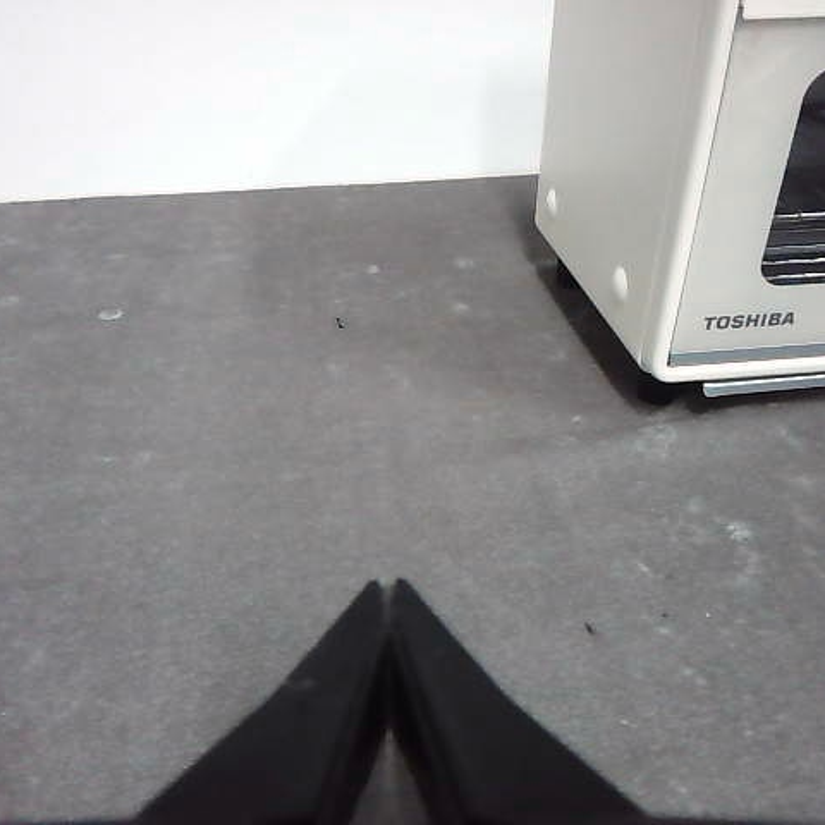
end effector approach distance the cream TOSHIBA oven at (x=733, y=193):
21.8 centimetres.
the cream TOSHIBA oven at (x=733, y=193) in-plane end effector correction:
13.5 centimetres to the right and 4.4 centimetres up.
